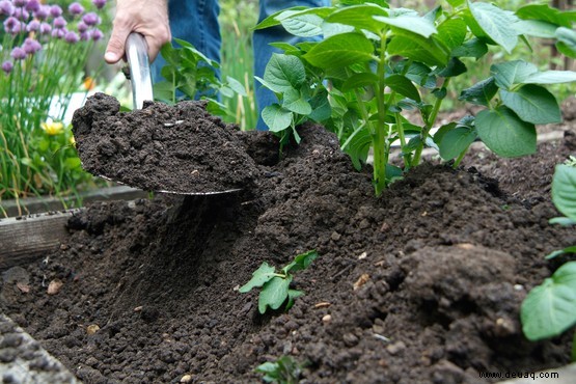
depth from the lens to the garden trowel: 164 cm
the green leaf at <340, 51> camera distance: 122 cm
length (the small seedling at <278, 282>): 10 cm
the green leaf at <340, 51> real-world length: 8 cm
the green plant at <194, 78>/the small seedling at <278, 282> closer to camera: the small seedling
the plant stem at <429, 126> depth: 133 cm
